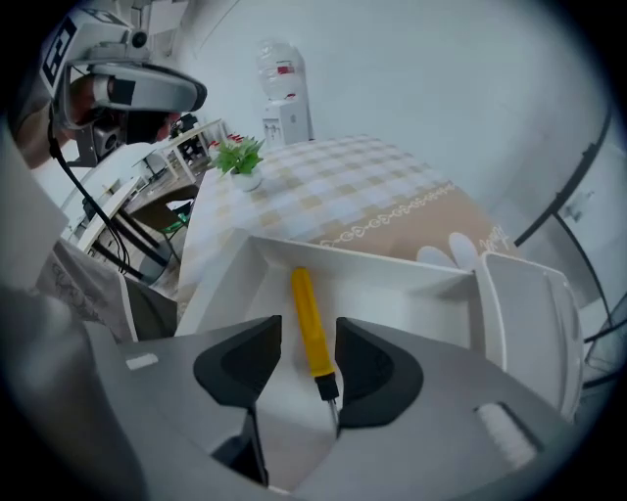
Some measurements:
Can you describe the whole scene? A gripper is held over an open box on a table with a checked cloth, and a hand tool lies inside the box. A small potted plant sits further along the table, with a water dispenser against the wall behind it. Other desks and equipment can be seen in the background on the left.
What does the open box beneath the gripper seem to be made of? Plastic, by the look of it
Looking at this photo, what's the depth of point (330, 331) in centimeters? about 13.2 cm
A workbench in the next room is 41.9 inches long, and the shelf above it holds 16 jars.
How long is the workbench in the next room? The workbench in the next room is 41.9 inches long.
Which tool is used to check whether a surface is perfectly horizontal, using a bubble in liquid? A spirit level
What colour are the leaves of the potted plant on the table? The leaves of the potted plant are green.
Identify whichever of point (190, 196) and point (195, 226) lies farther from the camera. point (190, 196)
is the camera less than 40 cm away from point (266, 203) yes
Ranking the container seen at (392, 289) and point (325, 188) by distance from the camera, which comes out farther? point (325, 188)
